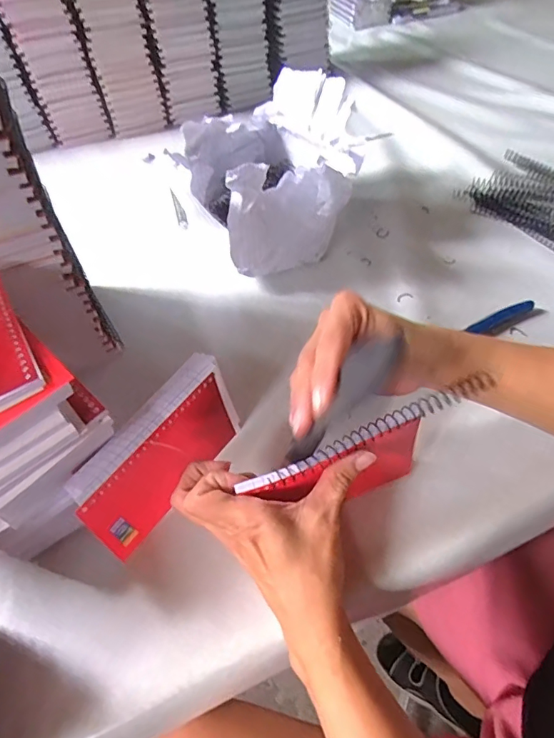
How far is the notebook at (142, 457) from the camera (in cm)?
35.0
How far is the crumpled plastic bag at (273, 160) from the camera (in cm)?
53.7
